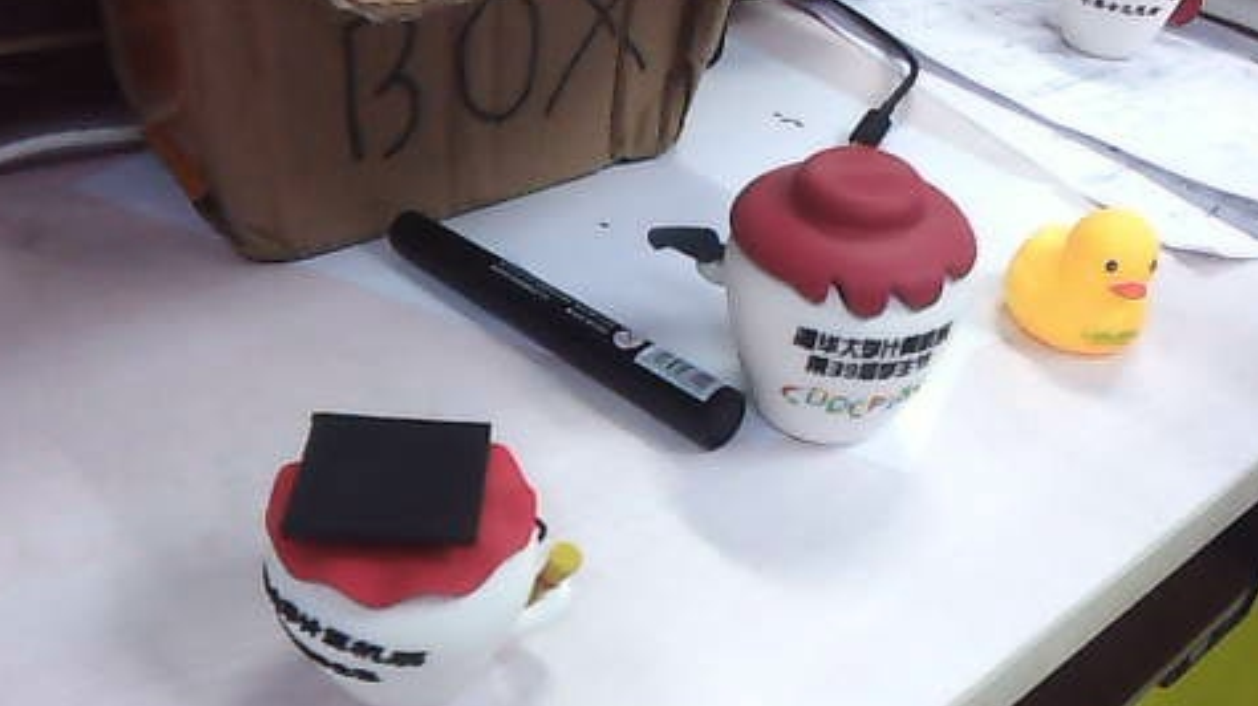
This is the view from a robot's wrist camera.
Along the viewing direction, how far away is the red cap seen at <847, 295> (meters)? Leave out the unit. 0.289
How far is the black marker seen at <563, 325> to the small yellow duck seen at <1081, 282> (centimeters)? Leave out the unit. 16.0
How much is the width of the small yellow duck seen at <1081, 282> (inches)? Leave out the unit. 1.8
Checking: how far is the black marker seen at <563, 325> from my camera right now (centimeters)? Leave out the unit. 34.9
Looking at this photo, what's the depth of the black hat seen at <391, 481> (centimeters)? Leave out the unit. 22.6
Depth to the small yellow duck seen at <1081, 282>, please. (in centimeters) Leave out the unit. 37.2
